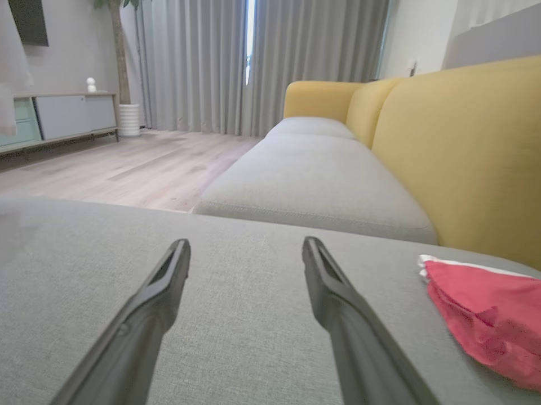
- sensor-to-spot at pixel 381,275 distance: 340 millimetres
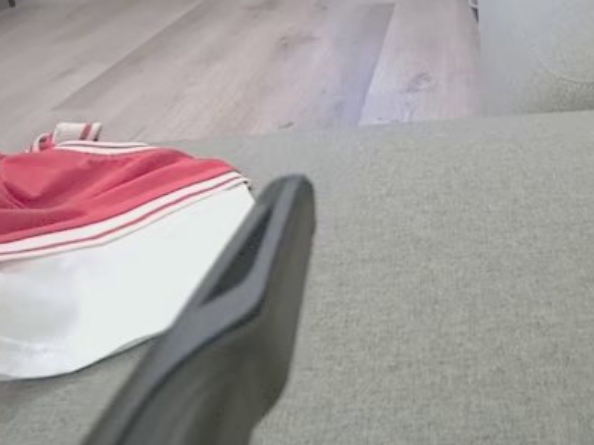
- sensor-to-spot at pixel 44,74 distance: 2077 millimetres
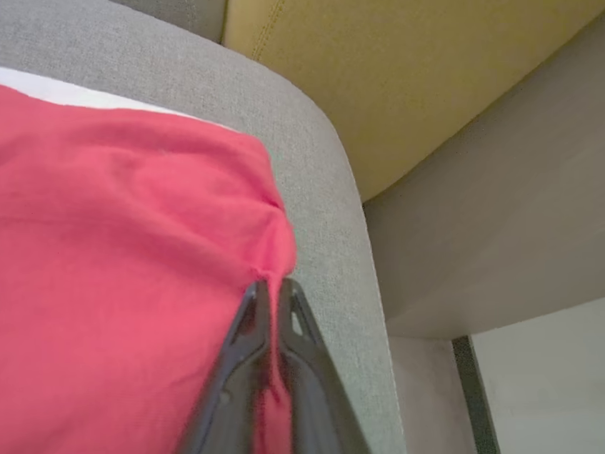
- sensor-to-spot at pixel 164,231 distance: 138 millimetres
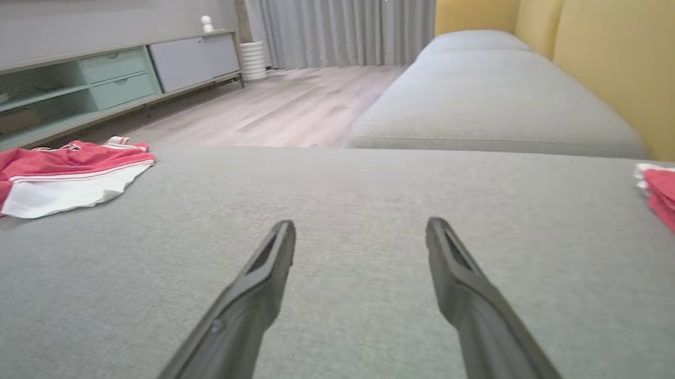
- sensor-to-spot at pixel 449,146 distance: 604 millimetres
